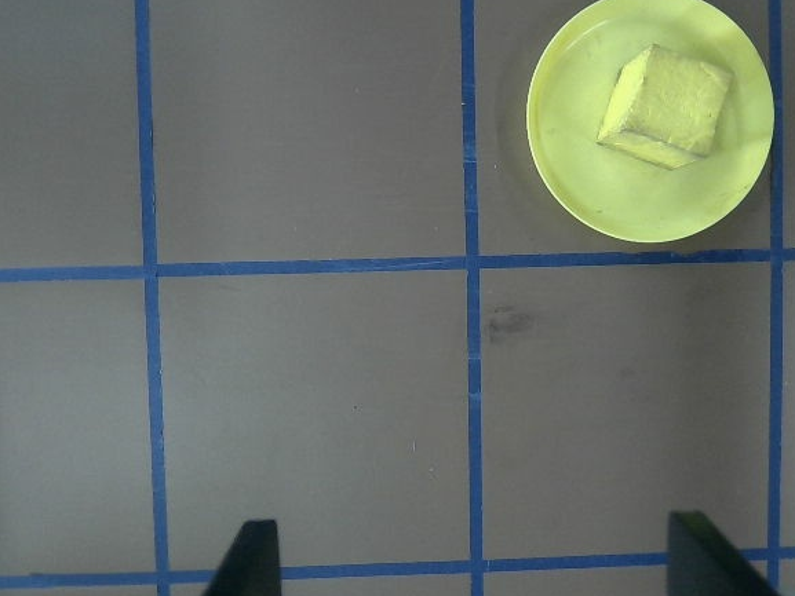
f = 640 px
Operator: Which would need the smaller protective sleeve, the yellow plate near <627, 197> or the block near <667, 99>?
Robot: the block
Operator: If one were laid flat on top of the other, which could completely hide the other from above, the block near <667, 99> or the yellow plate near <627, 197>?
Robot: the yellow plate
